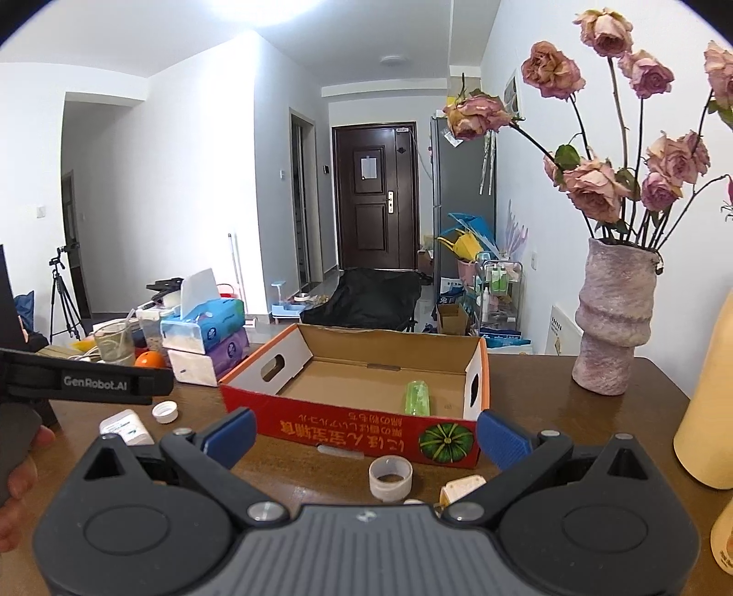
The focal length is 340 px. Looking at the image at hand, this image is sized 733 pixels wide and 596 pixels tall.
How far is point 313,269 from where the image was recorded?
4060 millimetres

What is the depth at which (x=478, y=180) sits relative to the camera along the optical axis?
263.2 cm

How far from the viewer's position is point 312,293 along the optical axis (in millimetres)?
3671

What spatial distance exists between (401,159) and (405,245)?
1.215m

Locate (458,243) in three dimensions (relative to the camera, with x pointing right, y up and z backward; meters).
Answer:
(0.708, 0.688, -2.547)

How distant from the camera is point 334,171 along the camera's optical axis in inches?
173.30

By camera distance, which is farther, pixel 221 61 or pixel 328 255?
pixel 328 255

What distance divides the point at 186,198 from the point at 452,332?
2573 mm

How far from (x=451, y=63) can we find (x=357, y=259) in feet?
9.766

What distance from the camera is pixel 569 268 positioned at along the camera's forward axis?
3.899ft

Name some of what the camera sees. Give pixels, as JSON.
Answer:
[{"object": "white ring-shaped cap", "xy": [390, 477]}]

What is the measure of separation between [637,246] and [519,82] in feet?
6.003

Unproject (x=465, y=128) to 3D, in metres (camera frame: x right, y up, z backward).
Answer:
(0.104, 0.215, -0.306)

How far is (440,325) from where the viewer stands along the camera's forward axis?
7.530 ft

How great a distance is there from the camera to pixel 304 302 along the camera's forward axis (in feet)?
10.275

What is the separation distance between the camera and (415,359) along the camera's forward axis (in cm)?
56.1

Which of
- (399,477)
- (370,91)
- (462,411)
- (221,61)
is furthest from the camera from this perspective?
(370,91)

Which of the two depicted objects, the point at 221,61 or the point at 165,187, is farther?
the point at 165,187
